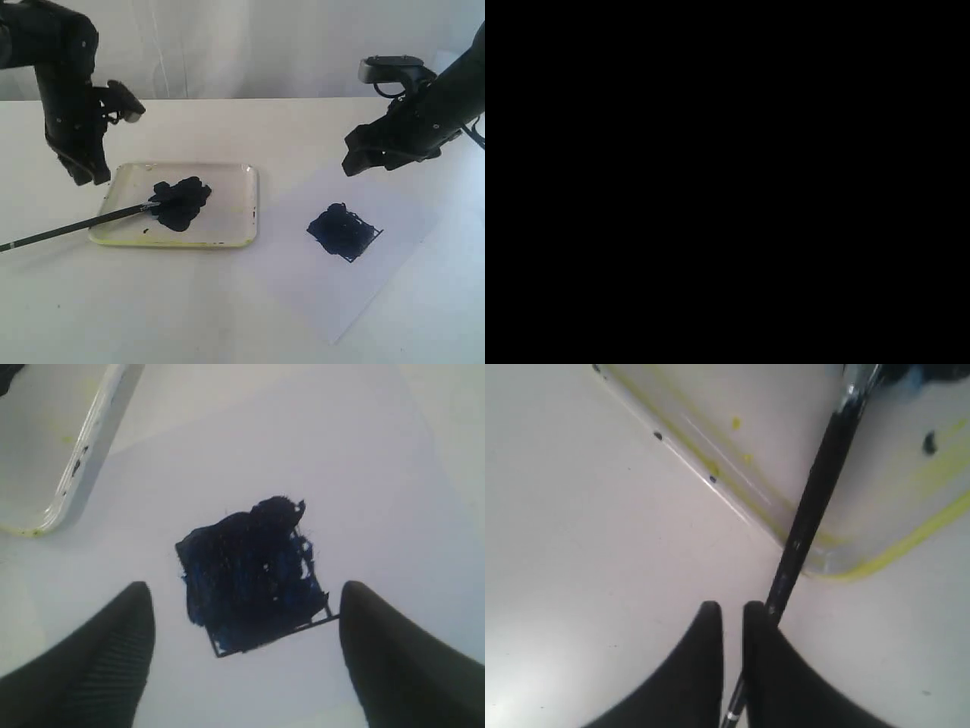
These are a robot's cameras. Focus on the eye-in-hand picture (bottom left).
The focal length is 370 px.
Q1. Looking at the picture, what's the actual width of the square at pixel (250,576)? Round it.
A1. 9 centimeters.

